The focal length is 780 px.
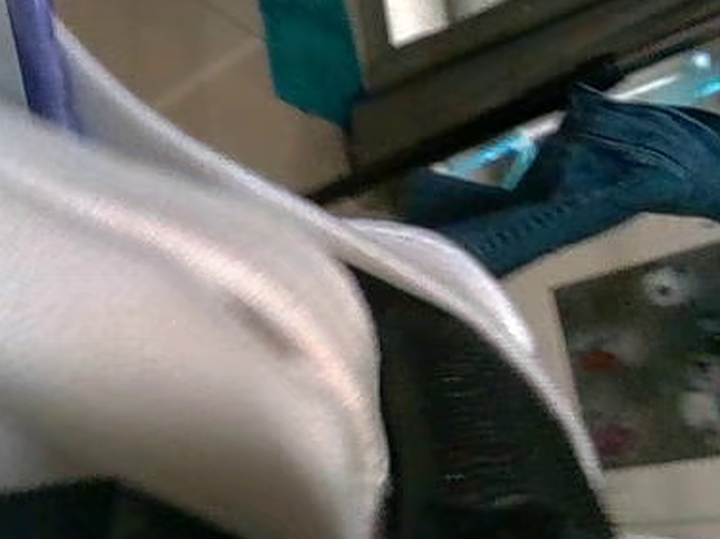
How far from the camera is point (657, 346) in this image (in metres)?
1.03

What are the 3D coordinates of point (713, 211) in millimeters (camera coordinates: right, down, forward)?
(253, -43, 579)

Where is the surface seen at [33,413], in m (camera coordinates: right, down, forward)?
(-0.026, 0.011, 0.060)

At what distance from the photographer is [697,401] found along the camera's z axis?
99.5 cm

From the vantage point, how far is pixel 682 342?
1.01 m

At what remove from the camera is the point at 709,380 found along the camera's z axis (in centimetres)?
99.0

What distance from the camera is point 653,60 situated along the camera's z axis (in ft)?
1.93

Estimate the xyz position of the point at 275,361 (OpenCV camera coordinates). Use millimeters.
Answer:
(-7, 7, 63)

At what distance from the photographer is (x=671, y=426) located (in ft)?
3.30

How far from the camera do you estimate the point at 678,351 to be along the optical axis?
1.01m

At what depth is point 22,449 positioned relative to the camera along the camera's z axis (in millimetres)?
64

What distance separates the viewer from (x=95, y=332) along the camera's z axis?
61 millimetres
